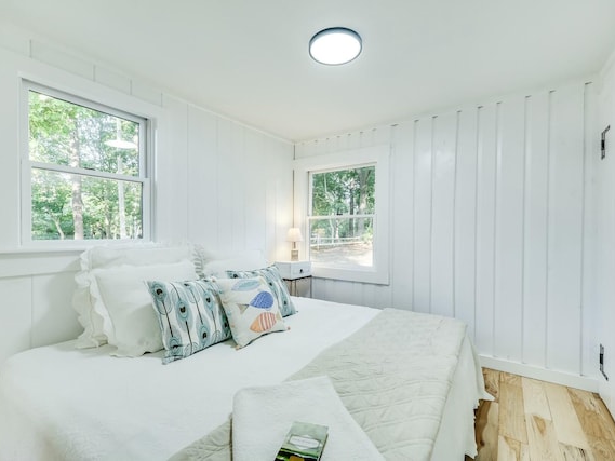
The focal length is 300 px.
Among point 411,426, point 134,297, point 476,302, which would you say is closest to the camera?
point 411,426

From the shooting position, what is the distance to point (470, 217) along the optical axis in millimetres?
2695

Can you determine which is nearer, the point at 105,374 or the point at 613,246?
the point at 105,374

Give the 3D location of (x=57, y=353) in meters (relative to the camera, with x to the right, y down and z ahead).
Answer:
(-1.34, 0.66, 1.63)

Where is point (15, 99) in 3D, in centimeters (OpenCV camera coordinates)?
(-168, -75, 175)

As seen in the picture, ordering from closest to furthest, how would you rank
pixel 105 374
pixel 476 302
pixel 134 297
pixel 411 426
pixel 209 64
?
pixel 411 426 < pixel 105 374 < pixel 134 297 < pixel 209 64 < pixel 476 302

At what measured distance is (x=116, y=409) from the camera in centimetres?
109

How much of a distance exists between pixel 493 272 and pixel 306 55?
2278 millimetres

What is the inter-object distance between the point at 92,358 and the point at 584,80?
3.68 meters

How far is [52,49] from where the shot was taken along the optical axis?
1.89 m

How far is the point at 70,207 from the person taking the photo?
204 cm

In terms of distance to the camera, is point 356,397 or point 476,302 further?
point 476,302

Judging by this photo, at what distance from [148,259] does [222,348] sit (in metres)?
0.84

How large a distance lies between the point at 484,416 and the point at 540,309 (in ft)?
3.33

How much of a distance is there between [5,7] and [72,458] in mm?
2156

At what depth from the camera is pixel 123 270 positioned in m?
1.81

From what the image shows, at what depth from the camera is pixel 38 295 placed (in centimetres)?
184

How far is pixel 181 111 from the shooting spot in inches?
103

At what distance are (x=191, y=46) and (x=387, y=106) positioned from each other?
169 centimetres

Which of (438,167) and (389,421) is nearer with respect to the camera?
(389,421)

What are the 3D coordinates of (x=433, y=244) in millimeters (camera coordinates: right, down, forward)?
(1200, 133, 2879)

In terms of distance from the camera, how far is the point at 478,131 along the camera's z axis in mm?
2659

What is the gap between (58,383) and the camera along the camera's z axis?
128 cm
